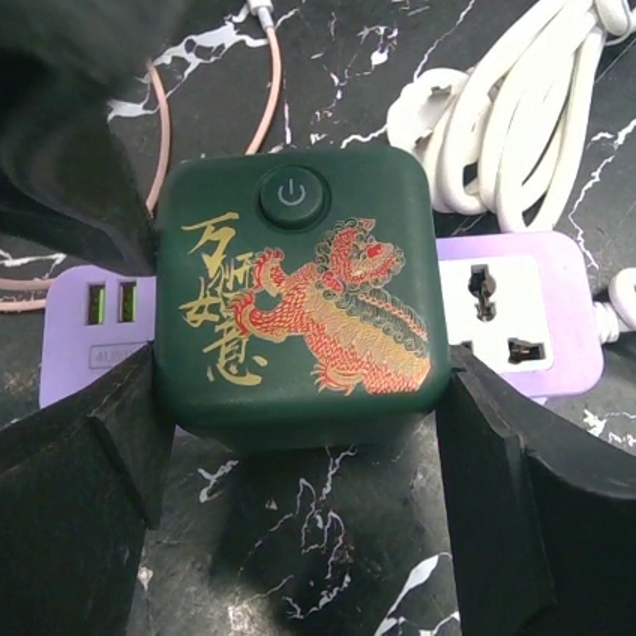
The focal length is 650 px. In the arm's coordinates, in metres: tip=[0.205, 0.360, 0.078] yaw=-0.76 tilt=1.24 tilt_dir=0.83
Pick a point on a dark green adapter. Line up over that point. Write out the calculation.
Dark green adapter: at (302, 365)
Going straight down, the gripper lands at: (307, 359)
Error right in the picture ≈ 0.002 m
Error up in the picture ≈ -0.008 m
Picture right, in the arm's axes = (cos(yaw), sin(yaw)) = (cos(-0.76), sin(-0.76)) = (0.725, -0.689)
Picture up, in the arm's axes = (-sin(yaw), cos(yaw)) = (0.689, 0.725)
Move = error right * picture right + error up * picture up = 0.002 * (0.725, -0.689) + (-0.008) * (0.689, 0.725) = (-0.004, -0.007) m
New position = tip + move = (0.205, 0.360) + (-0.004, -0.007) = (0.201, 0.353) m
Distance to move = sqrt((-0.004)^2 + (-0.007)^2) = 0.008 m
Lined up before the move (within 0.02 m)? 0.008 < 0.02, so yes
